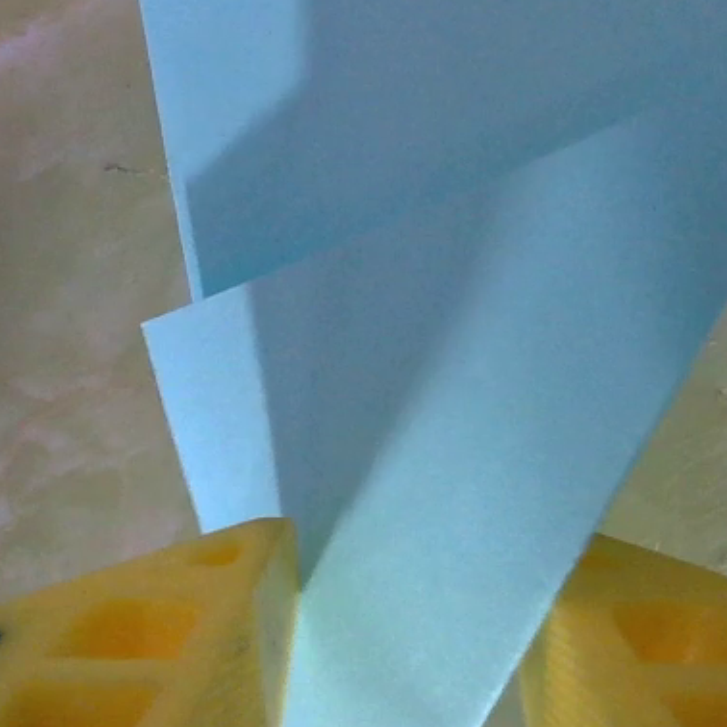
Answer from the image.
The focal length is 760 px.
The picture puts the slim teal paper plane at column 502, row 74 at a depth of 11 cm.
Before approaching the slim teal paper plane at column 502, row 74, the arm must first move 1 cm to the right and 4 cm up.
